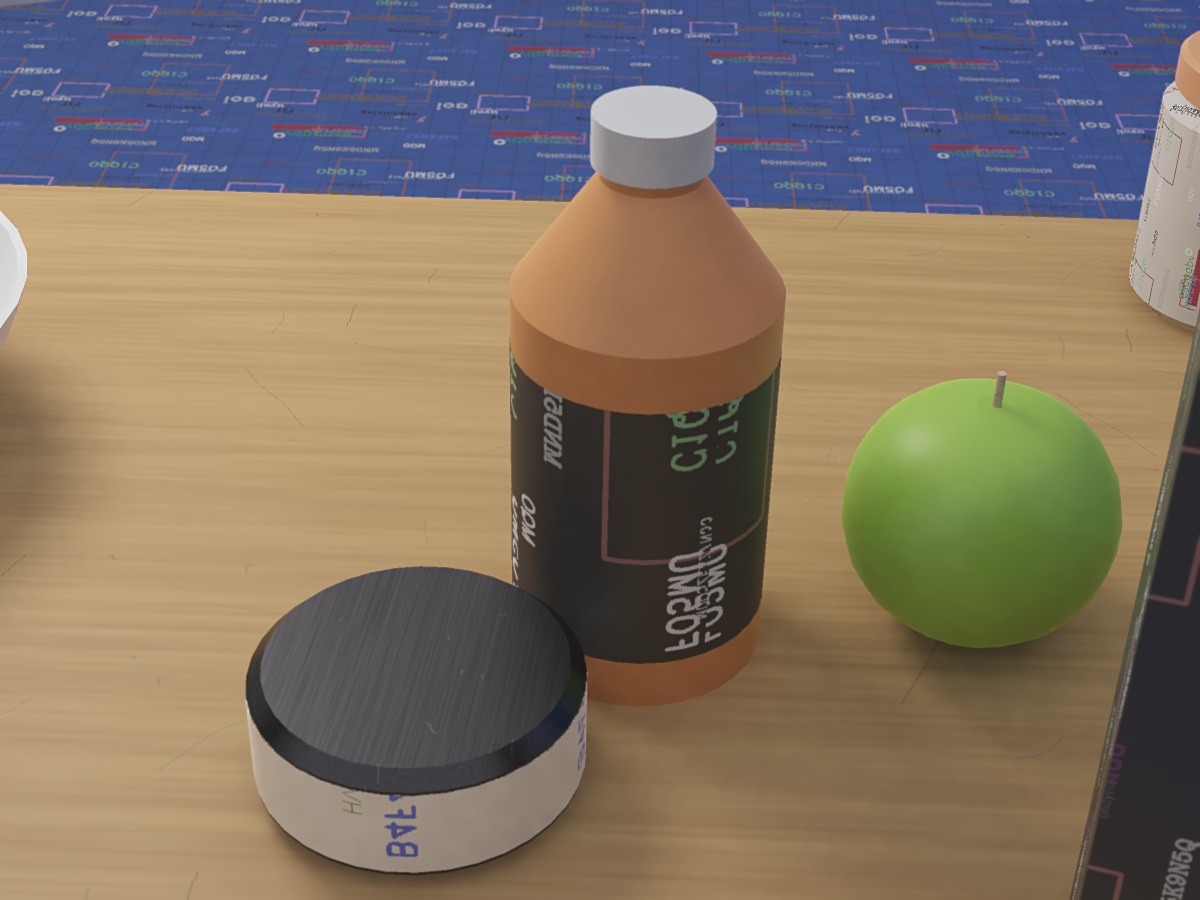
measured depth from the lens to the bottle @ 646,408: 46.7 cm
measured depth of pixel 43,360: 66.2 cm
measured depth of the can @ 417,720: 46.3 cm
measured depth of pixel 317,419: 63.4 cm
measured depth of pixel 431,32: 333.2 cm
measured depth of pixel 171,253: 72.6 cm
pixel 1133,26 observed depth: 341.1 cm
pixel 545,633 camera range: 49.1 cm
